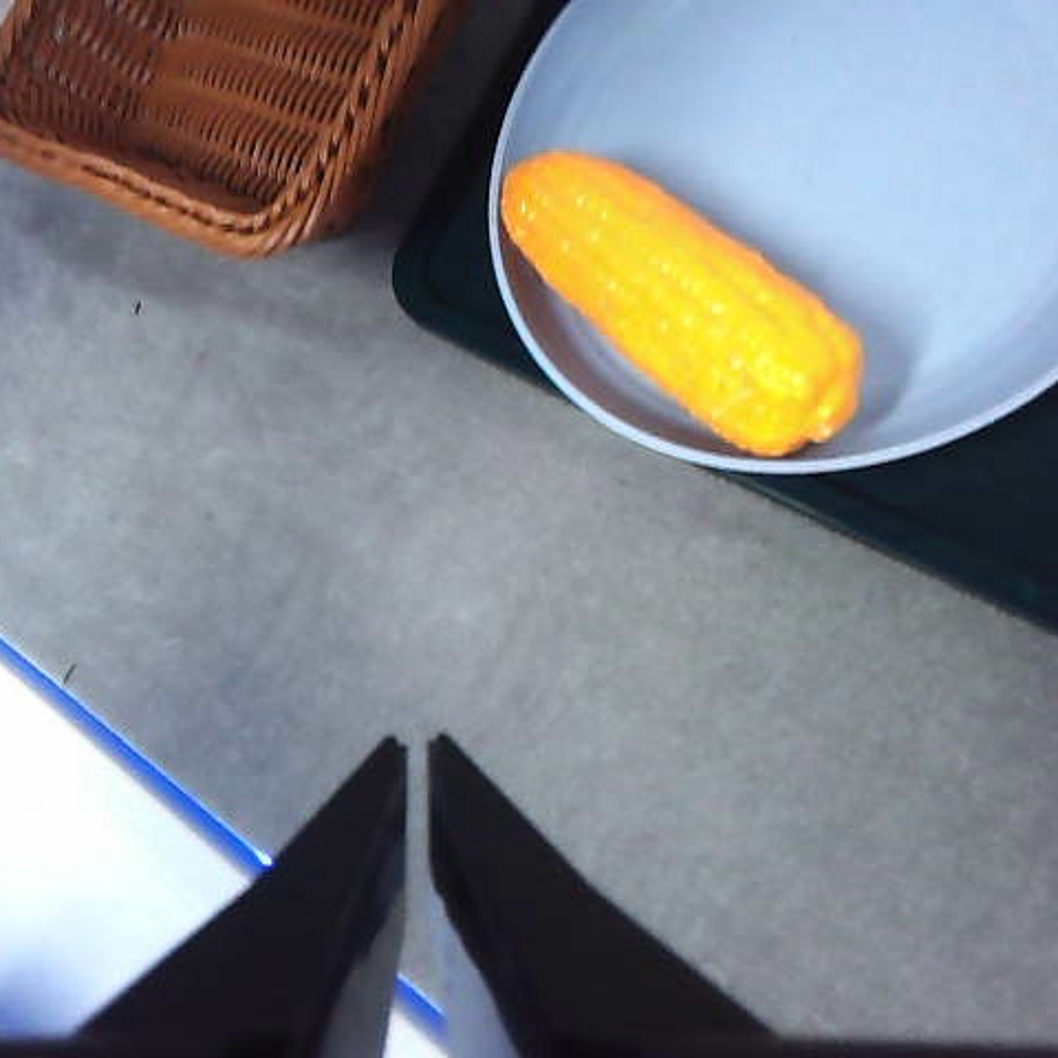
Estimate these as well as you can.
approx. length of the corn (cm)	13.4
the basket range from camera (cm)	43.5
the corn distance from lens (cm)	28.9
the corn width across (cm)	4.6
the basket seen at (208, 98)–the plate seen at (924, 135) distance (cm)	28.5
depth at the plate (cm)	30.6
